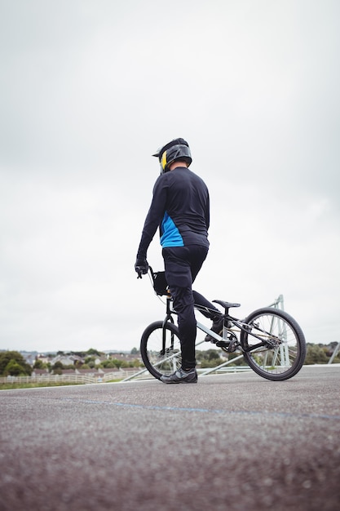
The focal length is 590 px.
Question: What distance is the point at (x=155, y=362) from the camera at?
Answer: 5.001m.

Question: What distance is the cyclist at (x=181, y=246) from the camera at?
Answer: 4.280m.

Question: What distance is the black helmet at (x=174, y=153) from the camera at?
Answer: 4.651m.

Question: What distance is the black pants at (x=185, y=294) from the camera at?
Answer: 4.283m.

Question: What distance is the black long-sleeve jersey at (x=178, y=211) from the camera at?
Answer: 4.386m.

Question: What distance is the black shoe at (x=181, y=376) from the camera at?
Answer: 4.293m.

